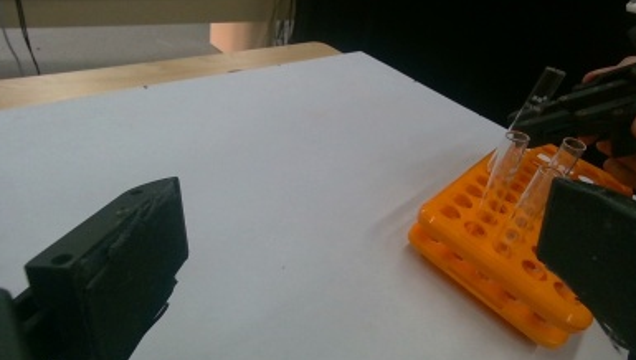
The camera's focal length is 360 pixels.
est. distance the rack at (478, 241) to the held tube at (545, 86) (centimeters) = 14.2
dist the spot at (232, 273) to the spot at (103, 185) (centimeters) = 13.2
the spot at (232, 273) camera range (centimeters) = 24.6
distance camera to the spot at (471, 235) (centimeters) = 25.3
